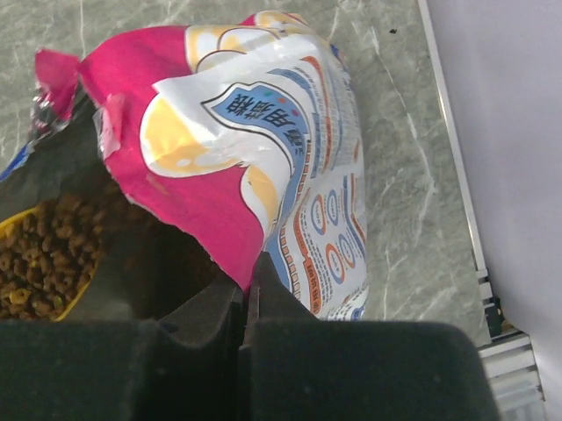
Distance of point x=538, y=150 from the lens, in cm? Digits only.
39.4

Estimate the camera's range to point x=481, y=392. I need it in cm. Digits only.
3.1

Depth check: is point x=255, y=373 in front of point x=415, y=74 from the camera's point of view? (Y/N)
Y

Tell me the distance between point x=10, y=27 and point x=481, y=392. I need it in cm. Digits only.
53.7

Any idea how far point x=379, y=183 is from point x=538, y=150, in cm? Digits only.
16.3

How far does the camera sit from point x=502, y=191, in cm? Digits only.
46.8

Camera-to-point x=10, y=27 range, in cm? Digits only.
40.6

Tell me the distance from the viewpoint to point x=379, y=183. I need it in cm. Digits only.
46.6

